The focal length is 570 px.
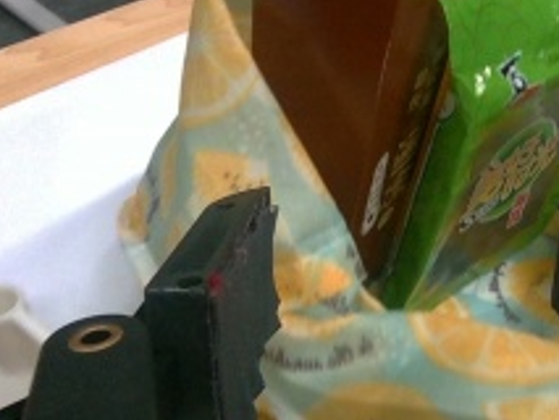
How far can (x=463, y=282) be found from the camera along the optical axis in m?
0.270

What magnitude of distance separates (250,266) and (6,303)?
0.162 m

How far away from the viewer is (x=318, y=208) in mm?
178

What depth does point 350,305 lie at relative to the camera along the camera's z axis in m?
0.170

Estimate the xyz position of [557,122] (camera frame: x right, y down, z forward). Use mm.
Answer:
(114, -36, 219)

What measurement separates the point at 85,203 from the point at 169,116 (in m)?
0.082

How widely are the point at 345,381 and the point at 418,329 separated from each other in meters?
0.026

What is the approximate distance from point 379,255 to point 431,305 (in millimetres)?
46

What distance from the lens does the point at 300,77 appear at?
18.7 centimetres

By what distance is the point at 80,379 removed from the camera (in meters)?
0.064

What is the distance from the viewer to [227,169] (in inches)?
6.85

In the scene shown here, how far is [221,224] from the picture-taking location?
0.303 feet

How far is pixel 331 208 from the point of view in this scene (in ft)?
0.594

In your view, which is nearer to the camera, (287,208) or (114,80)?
(287,208)

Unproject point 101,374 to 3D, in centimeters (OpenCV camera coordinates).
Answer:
(-1.9, 1.8, 6.5)

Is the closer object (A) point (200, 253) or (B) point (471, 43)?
(A) point (200, 253)

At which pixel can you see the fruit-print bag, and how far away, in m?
(439, 400), 0.146 m
